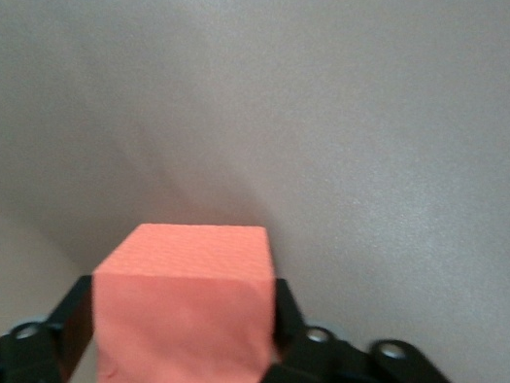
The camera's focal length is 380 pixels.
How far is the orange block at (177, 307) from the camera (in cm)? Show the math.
True span ≈ 5.9 cm
Endpoints: (93, 307), (273, 307)
Span in the image = 273 - 93 = 180 px
Depth = focal length · true span / span in the image = 380 · 5.9 / 180 = 12.5 cm
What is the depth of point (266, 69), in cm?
16.7
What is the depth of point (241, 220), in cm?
17.5
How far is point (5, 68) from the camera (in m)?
0.18
